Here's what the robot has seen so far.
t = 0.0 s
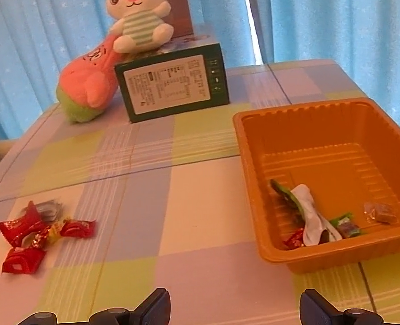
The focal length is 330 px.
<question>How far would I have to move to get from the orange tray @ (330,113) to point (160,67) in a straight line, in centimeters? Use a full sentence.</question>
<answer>Going straight from the orange tray @ (330,113) to point (160,67) covers 31.8 cm.</answer>
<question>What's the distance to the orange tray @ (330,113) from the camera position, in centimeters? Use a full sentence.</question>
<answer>The depth of the orange tray @ (330,113) is 46.4 cm.</answer>
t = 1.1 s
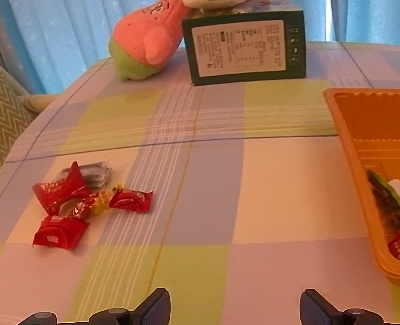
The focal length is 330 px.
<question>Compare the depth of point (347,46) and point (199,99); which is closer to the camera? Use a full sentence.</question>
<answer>Comparing point (347,46) with point (199,99), the nearer to the camera is point (199,99).</answer>
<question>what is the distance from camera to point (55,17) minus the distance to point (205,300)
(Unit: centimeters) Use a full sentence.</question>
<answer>The difference in camera distance, point (55,17) minus point (205,300), is 86.3 cm.</answer>
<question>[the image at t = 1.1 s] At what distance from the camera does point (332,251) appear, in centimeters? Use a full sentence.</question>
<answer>From the look of it, point (332,251) is 28.4 cm from the camera.</answer>
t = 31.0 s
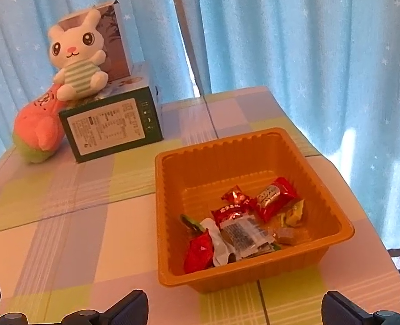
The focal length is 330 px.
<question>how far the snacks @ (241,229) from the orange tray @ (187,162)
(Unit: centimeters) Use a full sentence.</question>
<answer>The segment joining the snacks @ (241,229) and the orange tray @ (187,162) has a length of 16.9 cm.</answer>
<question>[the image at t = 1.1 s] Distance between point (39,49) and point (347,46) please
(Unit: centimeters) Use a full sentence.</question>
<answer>The vector from point (39,49) to point (347,46) has a length of 117.8 cm.</answer>
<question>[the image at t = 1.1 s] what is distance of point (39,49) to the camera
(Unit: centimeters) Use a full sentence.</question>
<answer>The depth of point (39,49) is 125.9 cm.</answer>
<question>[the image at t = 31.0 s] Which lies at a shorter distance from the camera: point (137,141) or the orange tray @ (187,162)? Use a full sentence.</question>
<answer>In the depth comparison of point (137,141) and the orange tray @ (187,162), the closer one is the orange tray @ (187,162).</answer>
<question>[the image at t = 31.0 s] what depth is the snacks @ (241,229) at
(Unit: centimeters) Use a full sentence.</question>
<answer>The camera sees the snacks @ (241,229) at a depth of 41.4 cm.</answer>
